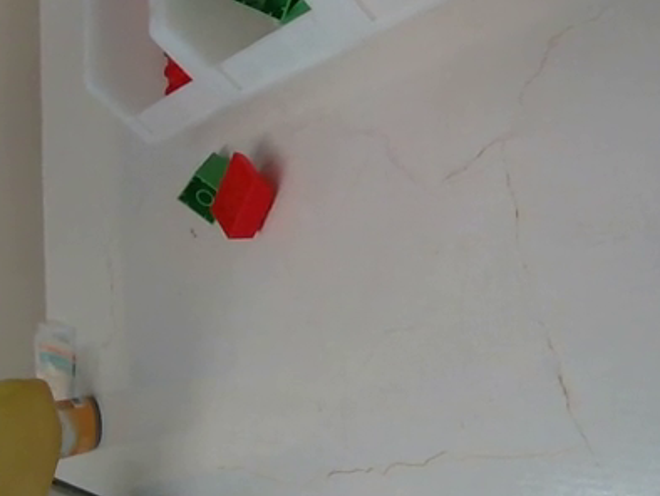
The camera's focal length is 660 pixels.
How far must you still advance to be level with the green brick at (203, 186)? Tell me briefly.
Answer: About 33.2 centimeters along the axis.
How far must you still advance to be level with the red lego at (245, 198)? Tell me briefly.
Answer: About 29.4 centimeters along the axis.
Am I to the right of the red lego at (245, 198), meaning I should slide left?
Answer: yes
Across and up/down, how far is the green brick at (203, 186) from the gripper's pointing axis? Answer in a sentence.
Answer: It's 12.2 centimeters to the left and 13.7 centimeters down in the gripper's frame.
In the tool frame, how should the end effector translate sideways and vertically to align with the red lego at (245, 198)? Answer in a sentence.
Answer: The in-plane displacement from the gripper axis to the red lego at (245, 198) amounts to 8.5 centimeters to the left and 12.6 centimeters down.
